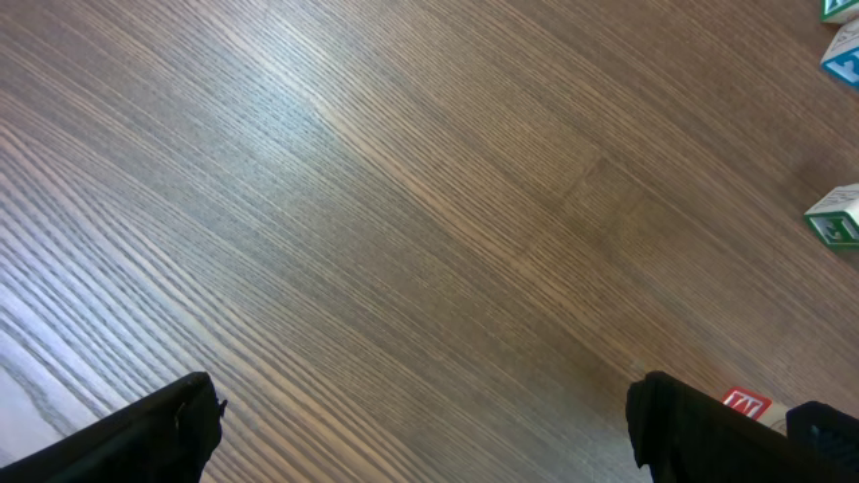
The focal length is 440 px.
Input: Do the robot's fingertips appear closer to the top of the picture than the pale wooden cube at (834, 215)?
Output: No.
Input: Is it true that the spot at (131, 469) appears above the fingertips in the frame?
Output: No.
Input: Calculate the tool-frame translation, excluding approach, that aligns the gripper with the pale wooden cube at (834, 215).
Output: It's 25.3 centimetres right and 3.2 centimetres down in the gripper's frame.
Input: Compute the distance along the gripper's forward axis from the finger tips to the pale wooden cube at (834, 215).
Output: Approximately 18.1 centimetres.
